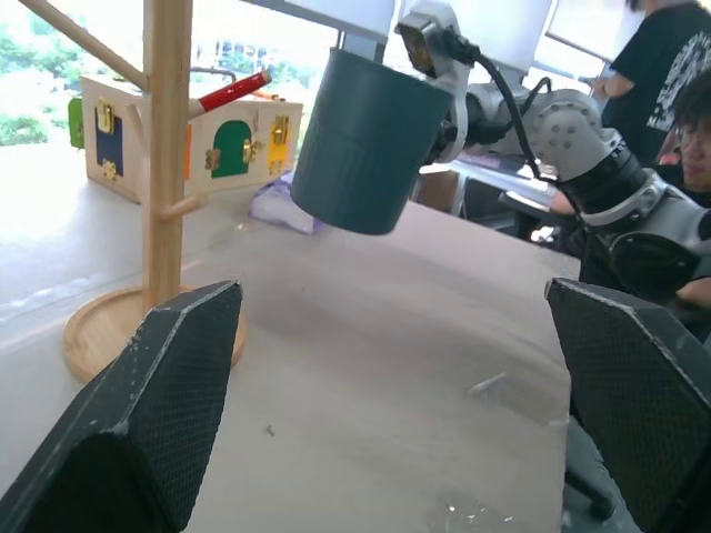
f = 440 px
camera to point (270, 251) distance pls
A rough figure will do. Tell me briefly. -> Around 0.49 meters.
Order point (171, 422) and point (324, 348) by distance to the camera: which is closest? Tell me briefly. -> Looks like point (171, 422).
What depth would a depth sensor at the camera report for point (291, 311)? A rough figure will do. Answer in a sentence. -> It's roughly 0.39 meters from the lens.
Find the distance between point (460, 267) and point (52, 214). A rough figure will do. Tell me briefly. -> Around 0.47 meters.
Estimate the distance from the camera to point (27, 441). A rough figure will do. Tell me briefly. -> Estimated at 0.22 meters.
How far is point (52, 214) from me, looking through this camera? A rough figure will do. Tell me briefly. -> About 0.45 meters.
